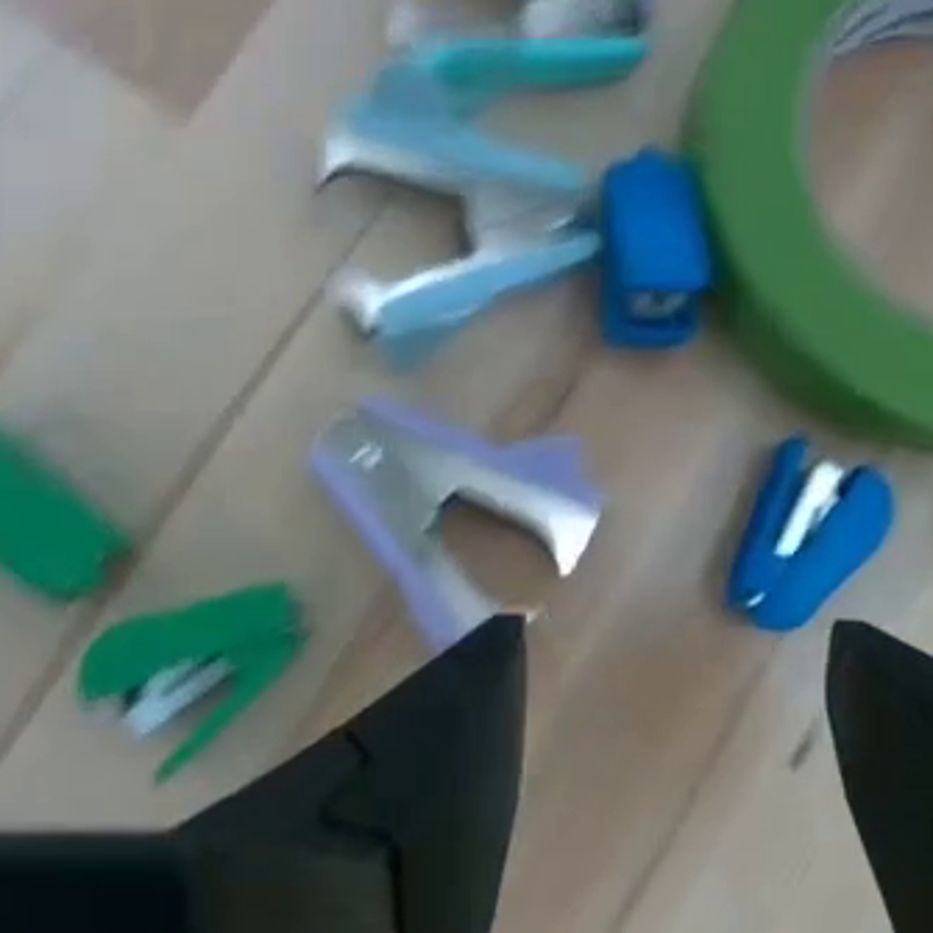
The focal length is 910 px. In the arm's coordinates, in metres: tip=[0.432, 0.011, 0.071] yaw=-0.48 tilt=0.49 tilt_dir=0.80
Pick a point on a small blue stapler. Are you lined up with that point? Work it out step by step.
Small blue stapler: pixel (809, 524)
Spot straight below the gripper: (589, 633)
Gap right in the picture ≈ 0.043 m
Gap up in the picture ≈ 0.021 m
Picture right, in the arm's axes = (cos(yaw), sin(yaw)) = (cos(-0.48), sin(-0.48)) = (0.887, -0.462)
Picture up, in the arm's axes = (-sin(yaw), cos(yaw)) = (0.462, 0.887)
Move = gap right × picture right + gap up × picture up = 0.043 × (0.887, -0.462) + 0.021 × (0.462, 0.887) = (0.048, -0.001) m
New position = tip + move = (0.432, 0.011) + (0.048, -0.001) = (0.480, 0.010) m
Distance to move = √(0.048² + (-0.001)²) = 0.048 m
Lined up (within 0.02 m)? 0.048 ≥ 0.02, so no
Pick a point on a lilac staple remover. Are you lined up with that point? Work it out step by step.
Lilac staple remover: pixel (399, 497)
Spot straight below the gripper: (589, 633)
Gap right in the picture ≈ -0.038 m
Gap up in the picture ≈ 0.026 m
Picture right, in the arm's axes = (cos(yaw), sin(yaw)) = (cos(-0.48), sin(-0.48)) = (0.887, -0.462)
Picture up, in the arm's axes = (-sin(yaw), cos(yaw)) = (0.462, 0.887)
Move = gap right × picture right + gap up × picture up = -0.038 × (0.887, -0.462) + 0.026 × (0.462, 0.887) = (-0.022, 0.041) m
New position = tip + move = (0.432, 0.011) + (-0.022, 0.041) = (0.410, 0.052) m
Distance to move = √((-0.022)² + 0.041²) = 0.047 m
Lined up (within 0.02 m)? 0.047 ≥ 0.02, so no
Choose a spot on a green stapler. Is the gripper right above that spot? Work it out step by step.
Green stapler: pixel (196, 664)
Spot straight below the gripper: (589, 633)
Gap right in the picture ≈ -0.075 m
Gap up in the picture ≈ -0.005 m
Picture right, in the arm's axes = (cos(yaw), sin(yaw)) = (cos(-0.48), sin(-0.48)) = (0.887, -0.462)
Picture up, in the arm's axes = (-sin(yaw), cos(yaw)) = (0.462, 0.887)
Move = gap right × picture right + gap up × picture up = -0.075 × (0.887, -0.462) + (-0.005) × (0.462, 0.887) = (-0.069, 0.030) m
New position = tip + move = (0.432, 0.011) + (-0.069, 0.030) = (0.363, 0.041) m
Distance to move = √((-0.069)² + 0.030²) = 0.075 m
Lined up (within 0.02 m)? 0.075 ≥ 0.02, so no
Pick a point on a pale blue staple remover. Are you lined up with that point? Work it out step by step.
Pale blue staple remover: pixel (477, 229)
Spot straight below the gripper: (589, 633)
Gap right in the picture ≈ -0.025 m
Gap up in the picture ≈ 0.078 m
Picture right, in the arm's axes = (cos(yaw), sin(yaw)) = (cos(-0.48), sin(-0.48)) = (0.887, -0.462)
Picture up, in the arm's axes = (-sin(yaw), cos(yaw)) = (0.462, 0.887)
Move = gap right × picture right + gap up × picture up = -0.025 × (0.887, -0.462) + 0.078 × (0.462, 0.887) = (0.014, 0.081) m
New position = tip + move = (0.432, 0.011) + (0.014, 0.081) = (0.446, 0.092) m
Distance to move = √(0.014² + 0.081²) = 0.082 m
Lined up (within 0.02 m)? 0.082 ≥ 0.02, so no
